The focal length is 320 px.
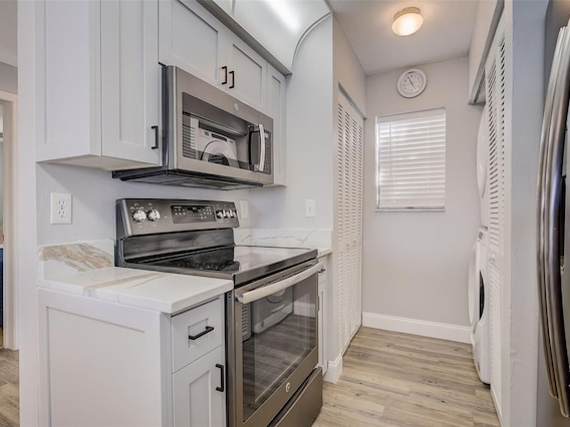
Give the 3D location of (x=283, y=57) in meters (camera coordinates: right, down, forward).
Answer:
(-0.01, -1.05, 2.12)

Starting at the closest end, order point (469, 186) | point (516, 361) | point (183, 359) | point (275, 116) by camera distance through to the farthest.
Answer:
point (183, 359), point (516, 361), point (275, 116), point (469, 186)

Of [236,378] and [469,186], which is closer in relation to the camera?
[236,378]

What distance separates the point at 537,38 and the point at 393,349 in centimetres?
232

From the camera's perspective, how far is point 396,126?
2992 millimetres

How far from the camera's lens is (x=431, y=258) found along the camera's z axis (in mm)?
2863

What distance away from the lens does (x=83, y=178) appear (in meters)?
1.35

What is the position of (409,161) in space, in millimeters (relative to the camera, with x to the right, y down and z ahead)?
(1180, -488, 2948)

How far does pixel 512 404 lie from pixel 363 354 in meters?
1.45

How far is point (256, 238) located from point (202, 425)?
1.43m

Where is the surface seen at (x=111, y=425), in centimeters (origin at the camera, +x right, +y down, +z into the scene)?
(-56, 68, 103)

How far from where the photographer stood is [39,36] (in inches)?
47.6

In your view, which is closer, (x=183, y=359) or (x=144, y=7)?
(x=183, y=359)

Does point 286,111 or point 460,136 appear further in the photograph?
point 460,136

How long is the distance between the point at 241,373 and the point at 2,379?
222cm

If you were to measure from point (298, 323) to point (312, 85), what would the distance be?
5.09ft

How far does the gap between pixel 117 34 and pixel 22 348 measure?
1.27 metres

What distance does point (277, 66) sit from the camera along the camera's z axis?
2134mm

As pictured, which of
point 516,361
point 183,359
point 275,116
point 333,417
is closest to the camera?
point 183,359

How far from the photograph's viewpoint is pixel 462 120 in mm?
2725

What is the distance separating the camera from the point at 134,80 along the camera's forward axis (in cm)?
123

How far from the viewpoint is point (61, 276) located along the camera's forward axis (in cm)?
124

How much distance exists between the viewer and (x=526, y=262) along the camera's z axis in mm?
1142
